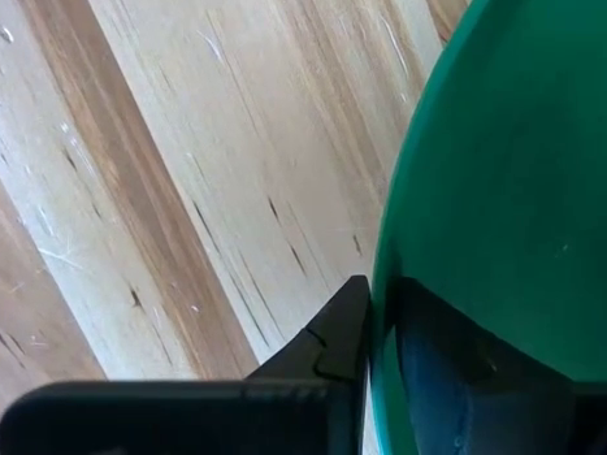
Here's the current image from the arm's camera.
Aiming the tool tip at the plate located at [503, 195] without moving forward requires 3.3 centimeters right and 2.3 centimeters up.
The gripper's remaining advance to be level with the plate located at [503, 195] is 1.7 centimeters.
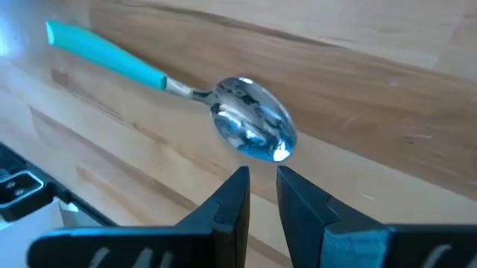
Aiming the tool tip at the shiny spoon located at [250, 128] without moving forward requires 0.7 centimeters left and 1.5 centimeters up.
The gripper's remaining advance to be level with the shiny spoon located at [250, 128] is 2.2 centimeters.
